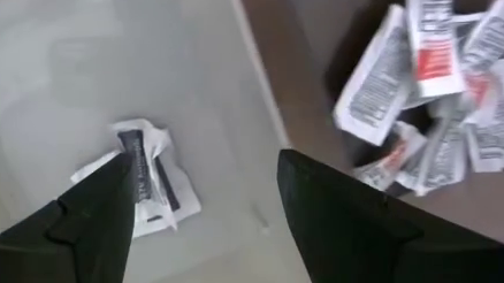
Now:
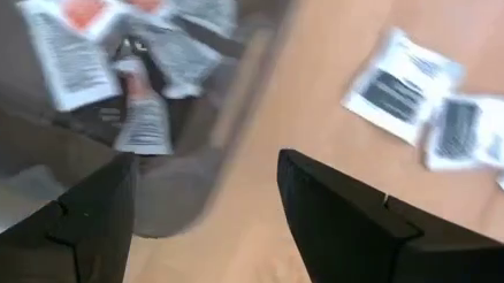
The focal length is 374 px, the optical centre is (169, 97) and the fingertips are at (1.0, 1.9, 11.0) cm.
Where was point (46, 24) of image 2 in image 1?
[397, 39]
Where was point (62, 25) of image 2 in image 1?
[411, 55]
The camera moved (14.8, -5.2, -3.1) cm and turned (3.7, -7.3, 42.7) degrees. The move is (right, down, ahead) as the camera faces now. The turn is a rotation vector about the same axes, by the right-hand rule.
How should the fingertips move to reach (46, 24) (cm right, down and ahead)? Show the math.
In image 1: (397, 39)
Lens distortion: small
With the camera's turn undone = (397, 39) rotated by (-3.7, 7.3, -42.7) degrees = (357, -106)
Shift in x = 357 - 46 = 311 px
Pixels from centre = 357 - 169 = 188 px
Depth = (focal length · move right - pixels from centre · move ahead) / shift = (374 · 14.8 - 188 · (-3.1)) / 311 = (5535.2 - (-582.8)) / 311 = 6118 / 311 = 19.7 cm
Right of the camera = (x - centre x) · depth / focal length = (46 - 169) · 19.7 / 374 = -6.5 cm
Down from the camera = (y - centre y) · depth / focal length = (24 - 97) · 19.7 / 374 = -3.8 cm
From the fingertips = (right, down, depth) - fingertips = (-6.5, -3.8, 19.7) - (1.0, 1.9, 11.0) = (-7.5, -5.7, 8.7) cm
If I closed now, would that point be between the fingertips? no
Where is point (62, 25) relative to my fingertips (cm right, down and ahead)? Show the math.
In image 1: (411, 55)
Lens distortion: small
With the camera's turn undone = (411, 55) rotated by (-3.7, 7.3, -42.7) degrees = (381, -105)
Shift in x = 381 - 62 = 319 px
Pixels from centre = 381 - 169 = 212 px
Depth = (focal length · move right - pixels from centre · move ahead) / shift = (374 · 14.8 - 212 · (-3.1)) / 319 = (5535.2 - (-657.2)) / 319 = 6192.4 / 319 = 19.4 cm
Right of the camera = (x - centre x) · depth / focal length = (62 - 169) · 19.4 / 374 = -5.6 cm
Down from the camera = (y - centre y) · depth / focal length = (25 - 97) · 19.4 / 374 = -3.7 cm
From the fingertips = (right, down, depth) - fingertips = (-5.6, -3.7, 19.4) - (1.0, 1.9, 11.0) = (-6.6, -5.6, 8.4) cm
If I closed now, would that point be between the fingertips? no
